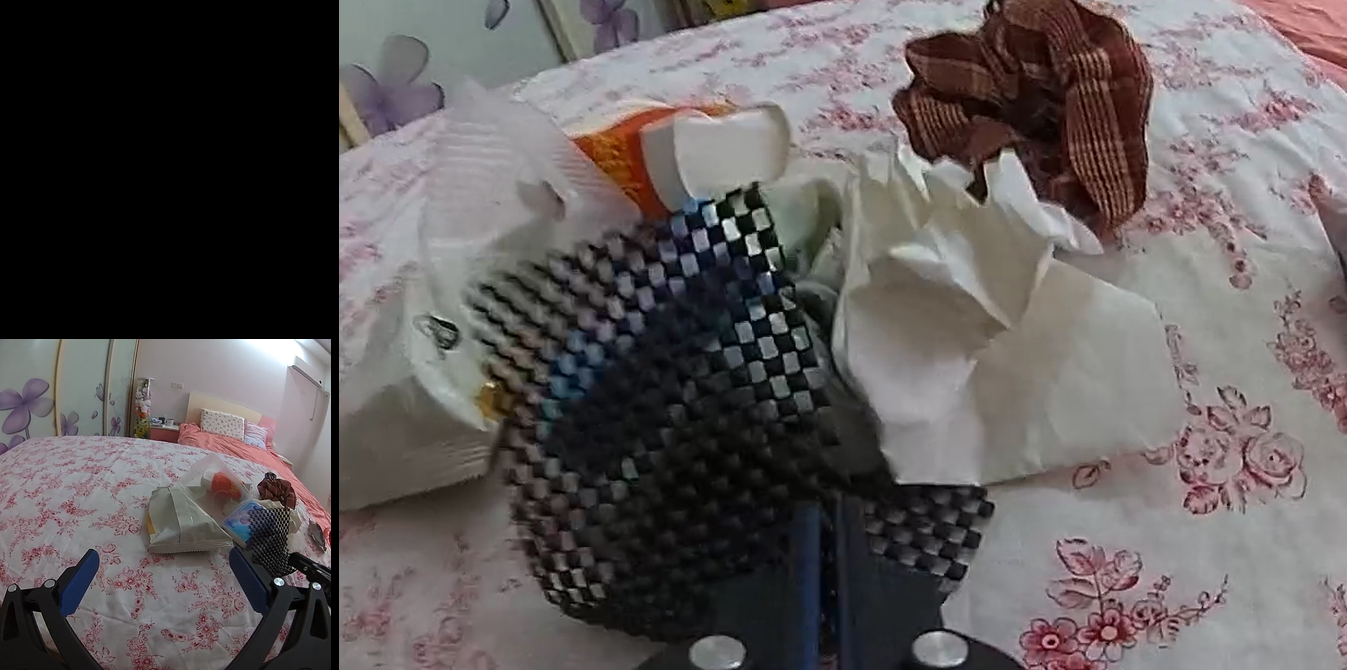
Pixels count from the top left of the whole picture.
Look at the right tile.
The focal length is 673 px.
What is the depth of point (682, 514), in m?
0.137
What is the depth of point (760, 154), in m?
0.220
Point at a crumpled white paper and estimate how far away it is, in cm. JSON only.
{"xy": [973, 316], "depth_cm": 14.4}
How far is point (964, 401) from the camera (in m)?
0.160
